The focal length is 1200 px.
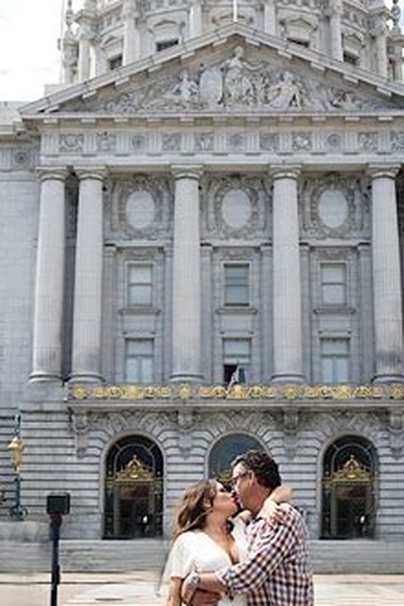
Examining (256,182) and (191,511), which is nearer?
(191,511)

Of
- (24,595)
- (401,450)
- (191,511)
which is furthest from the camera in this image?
(401,450)

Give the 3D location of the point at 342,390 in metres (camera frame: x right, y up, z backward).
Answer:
(6.44, -3.99, -55.42)

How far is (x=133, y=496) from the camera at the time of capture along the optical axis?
2232 inches

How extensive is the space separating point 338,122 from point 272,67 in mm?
4616

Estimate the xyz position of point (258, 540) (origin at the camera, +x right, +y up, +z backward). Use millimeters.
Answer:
(343, -1455, -7436)

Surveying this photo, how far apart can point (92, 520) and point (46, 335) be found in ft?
29.4

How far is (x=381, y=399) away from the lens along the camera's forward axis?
5498cm

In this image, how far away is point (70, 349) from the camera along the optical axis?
193ft

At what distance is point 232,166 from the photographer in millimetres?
58962

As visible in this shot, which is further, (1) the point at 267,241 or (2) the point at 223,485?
(1) the point at 267,241

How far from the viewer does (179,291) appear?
5745 cm

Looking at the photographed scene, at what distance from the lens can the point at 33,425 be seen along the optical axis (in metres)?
56.0

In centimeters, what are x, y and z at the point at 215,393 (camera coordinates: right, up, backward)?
(63, -417, -5557)

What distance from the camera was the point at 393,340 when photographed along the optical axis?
186 feet

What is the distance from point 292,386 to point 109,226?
12.6 meters

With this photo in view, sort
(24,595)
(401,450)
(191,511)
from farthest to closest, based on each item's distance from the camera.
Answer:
(401,450), (24,595), (191,511)

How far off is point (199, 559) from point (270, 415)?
4916 cm

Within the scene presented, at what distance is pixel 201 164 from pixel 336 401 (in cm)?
1337

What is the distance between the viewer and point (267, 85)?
6026cm

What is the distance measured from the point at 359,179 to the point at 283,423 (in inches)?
522

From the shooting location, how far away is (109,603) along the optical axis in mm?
30294

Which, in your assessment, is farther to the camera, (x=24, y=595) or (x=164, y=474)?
(x=164, y=474)
